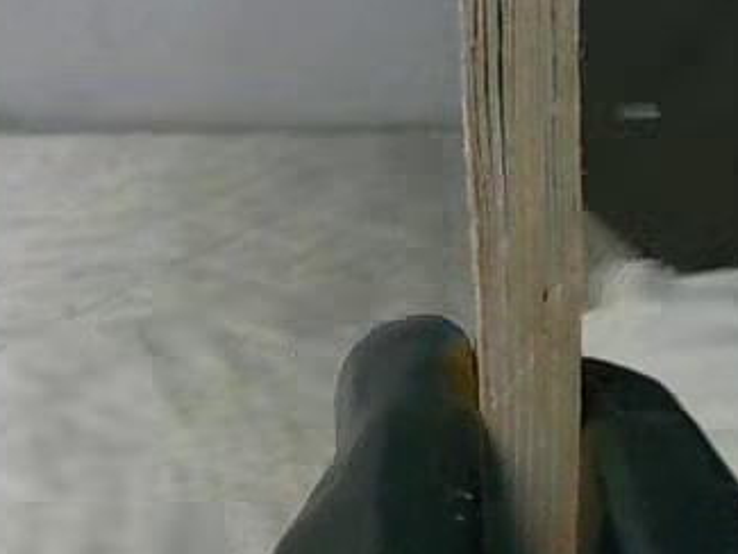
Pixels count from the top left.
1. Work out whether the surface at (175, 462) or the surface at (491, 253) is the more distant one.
the surface at (175, 462)
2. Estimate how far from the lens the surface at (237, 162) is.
roughly 125.3 cm
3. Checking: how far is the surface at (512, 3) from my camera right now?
roughly 8.1 cm
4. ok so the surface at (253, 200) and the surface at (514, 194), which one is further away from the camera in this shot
the surface at (253, 200)
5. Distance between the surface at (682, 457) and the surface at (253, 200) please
roughly 108.3 cm
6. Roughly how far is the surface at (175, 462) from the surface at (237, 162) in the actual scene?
roughly 63.9 cm
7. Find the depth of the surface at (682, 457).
roughly 6.9 cm
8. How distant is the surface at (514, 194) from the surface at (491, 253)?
roughly 0.5 cm
